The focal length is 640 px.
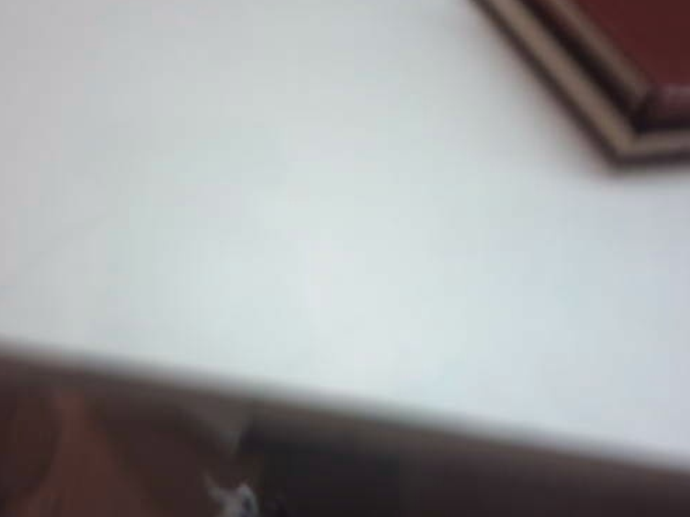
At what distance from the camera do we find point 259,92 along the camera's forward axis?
1.042ft

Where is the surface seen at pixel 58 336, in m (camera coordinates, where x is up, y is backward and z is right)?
(-0.026, -0.207, -0.094)

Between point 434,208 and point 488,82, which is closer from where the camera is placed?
point 434,208

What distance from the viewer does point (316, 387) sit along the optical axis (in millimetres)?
220

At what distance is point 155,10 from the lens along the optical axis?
0.34 metres

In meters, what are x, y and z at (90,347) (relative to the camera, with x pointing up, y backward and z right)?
(-0.029, -0.207, -0.084)

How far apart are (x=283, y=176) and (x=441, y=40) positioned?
0.572 ft

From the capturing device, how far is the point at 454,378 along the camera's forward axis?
0.24m

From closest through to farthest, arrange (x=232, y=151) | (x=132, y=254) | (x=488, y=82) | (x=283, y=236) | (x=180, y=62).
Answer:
(x=132, y=254) → (x=283, y=236) → (x=232, y=151) → (x=180, y=62) → (x=488, y=82)

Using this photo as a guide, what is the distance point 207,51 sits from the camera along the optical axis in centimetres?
32.7

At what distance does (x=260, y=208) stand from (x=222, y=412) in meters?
0.09

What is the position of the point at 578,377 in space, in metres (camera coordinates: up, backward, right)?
(-0.047, -0.254, 0.091)

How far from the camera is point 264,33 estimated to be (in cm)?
35.2

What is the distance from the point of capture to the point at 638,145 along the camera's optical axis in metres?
0.35

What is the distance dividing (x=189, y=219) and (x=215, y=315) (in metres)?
0.05

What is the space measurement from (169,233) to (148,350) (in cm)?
5.3

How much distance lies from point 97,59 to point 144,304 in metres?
0.14

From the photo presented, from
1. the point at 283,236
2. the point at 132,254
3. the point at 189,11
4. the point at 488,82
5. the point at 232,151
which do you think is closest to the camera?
the point at 132,254

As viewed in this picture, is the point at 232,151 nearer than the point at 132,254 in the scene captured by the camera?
No

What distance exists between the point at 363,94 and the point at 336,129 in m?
0.04

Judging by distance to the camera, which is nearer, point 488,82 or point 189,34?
point 189,34

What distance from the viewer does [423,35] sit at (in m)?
0.40

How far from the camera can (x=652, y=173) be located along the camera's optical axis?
0.36m
